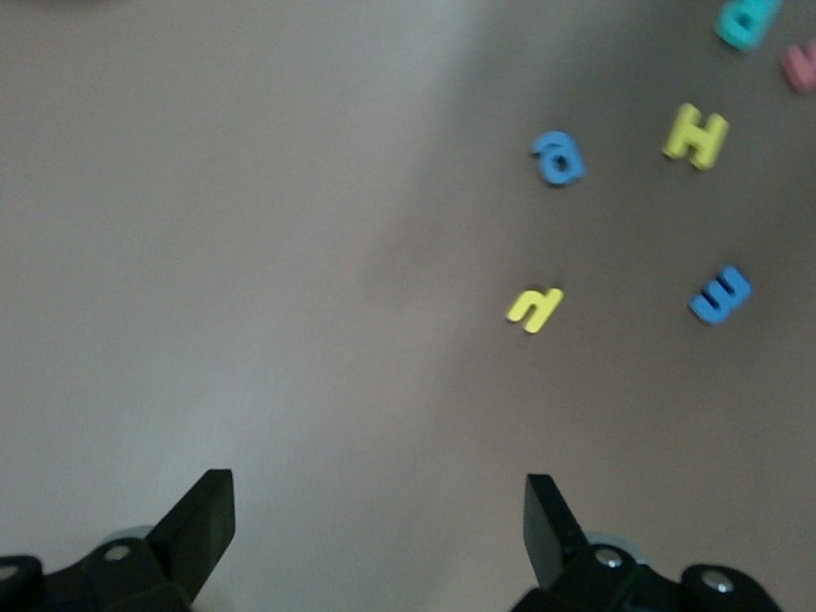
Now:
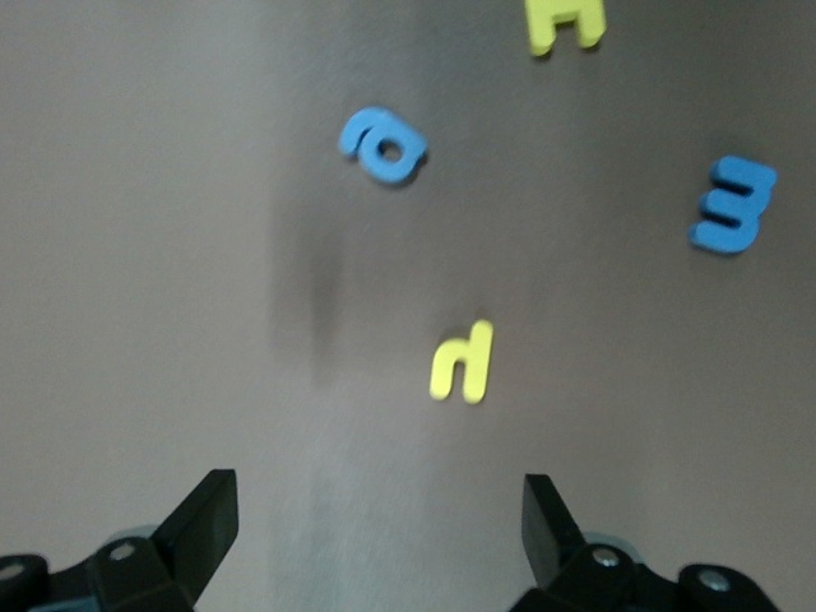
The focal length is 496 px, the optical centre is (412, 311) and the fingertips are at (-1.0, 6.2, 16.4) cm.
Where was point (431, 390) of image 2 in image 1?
[508, 314]
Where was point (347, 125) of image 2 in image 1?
[544, 134]
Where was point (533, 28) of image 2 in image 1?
[671, 138]
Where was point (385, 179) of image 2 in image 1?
[547, 178]
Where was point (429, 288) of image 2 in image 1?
[533, 255]
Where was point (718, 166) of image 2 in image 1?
[724, 268]
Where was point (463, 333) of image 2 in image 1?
[543, 291]
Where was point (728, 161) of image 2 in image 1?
[730, 268]
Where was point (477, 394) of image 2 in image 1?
[535, 328]
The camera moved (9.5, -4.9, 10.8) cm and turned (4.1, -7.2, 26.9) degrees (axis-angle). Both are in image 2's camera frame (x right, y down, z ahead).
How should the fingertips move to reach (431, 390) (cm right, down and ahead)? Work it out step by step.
Match in image 1: (508, 314)
Lens distortion: small
With the camera's turn undone = (508, 314) rotated by (-4.1, 7.2, -26.9) degrees = (571, 289)
Parallax in x = 571 - 431 = 140 px
Pixels from centre = 571 - 412 = 159 px
Depth = (focal length · move right - pixels from centre · move ahead) / parallax = (496 · 9.5 - 159 · 10.8) / 140 = (4712 - 1717.2) / 140 = 2994.8 / 140 = 21.4 cm
Right of the camera = (x - centre x) · depth / focal length = (431 - 412) · 21.4 / 496 = 0.8 cm
Down from the camera = (y - centre y) · depth / focal length = (390 - 311) · 21.4 / 496 = 3.4 cm
From the fingertips = (right, down, depth) - fingertips = (0.8, 3.4, 21.4) - (-1.0, 6.2, 16.4) = (1.8, -2.8, 5.0) cm
Would closing now pinch that exact spot? no
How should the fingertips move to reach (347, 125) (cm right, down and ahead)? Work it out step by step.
Match in image 1: (544, 134)
Lens distortion: small
With the camera's turn undone = (544, 134) rotated by (-4.1, 7.2, -26.9) degrees = (518, 113)
Parallax in x = 518 - 347 = 171 px
Pixels from centre = 518 - 412 = 106 px
Depth = (focal length · move right - pixels from centre · move ahead) / parallax = (496 · 9.5 - 106 · 10.8) / 171 = (4712 - 1144.8) / 171 = 3567.2 / 171 = 20.9 cm
Right of the camera = (x - centre x) · depth / focal length = (347 - 412) · 20.9 / 496 = -2.7 cm
Down from the camera = (y - centre y) · depth / focal length = (125 - 311) · 20.9 / 496 = -7.8 cm
From the fingertips = (right, down, depth) - fingertips = (-2.7, -7.8, 20.9) - (-1.0, 6.2, 16.4) = (-1.7, -14.0, 4.5) cm
Would closing now pinch that exact spot? no
